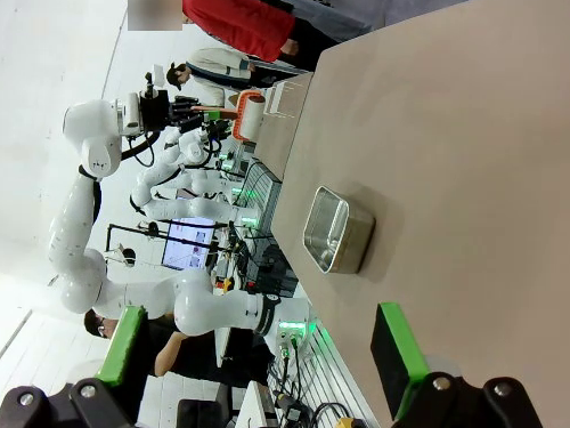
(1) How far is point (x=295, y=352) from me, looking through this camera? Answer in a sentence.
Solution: It's roughly 116.1 cm from the lens.
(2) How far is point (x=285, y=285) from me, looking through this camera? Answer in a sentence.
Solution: It's roughly 234.4 cm from the lens.
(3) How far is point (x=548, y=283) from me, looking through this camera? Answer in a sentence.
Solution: It's roughly 31.8 cm from the lens.
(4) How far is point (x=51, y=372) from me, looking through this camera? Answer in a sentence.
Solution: It's roughly 283.8 cm from the lens.
